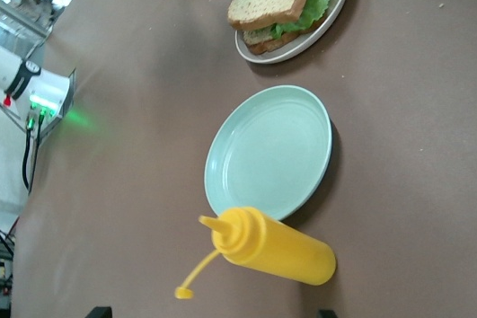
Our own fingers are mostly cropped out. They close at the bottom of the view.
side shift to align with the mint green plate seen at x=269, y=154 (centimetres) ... 5.2 right
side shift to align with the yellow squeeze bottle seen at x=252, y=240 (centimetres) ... 2.1 right
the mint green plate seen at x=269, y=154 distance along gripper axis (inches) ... 12.2
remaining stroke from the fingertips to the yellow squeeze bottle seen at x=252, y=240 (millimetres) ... 102
